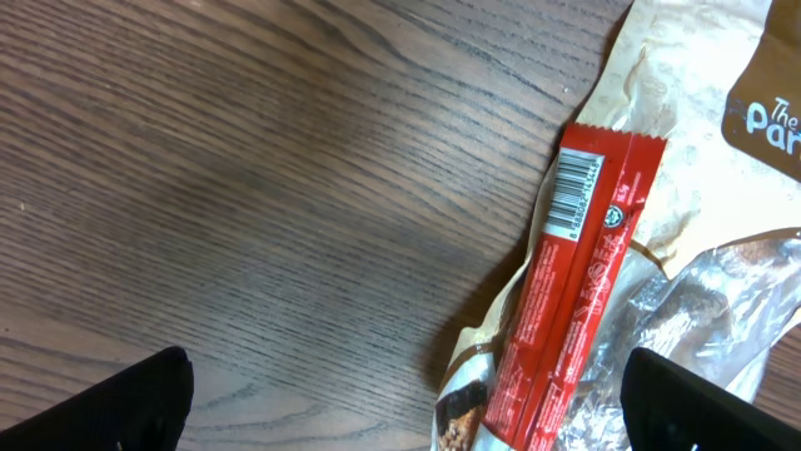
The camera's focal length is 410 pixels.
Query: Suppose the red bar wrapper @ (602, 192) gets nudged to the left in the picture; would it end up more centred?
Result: Yes.
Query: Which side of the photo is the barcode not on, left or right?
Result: Left.
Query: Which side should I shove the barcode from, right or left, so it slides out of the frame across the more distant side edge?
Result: Right.
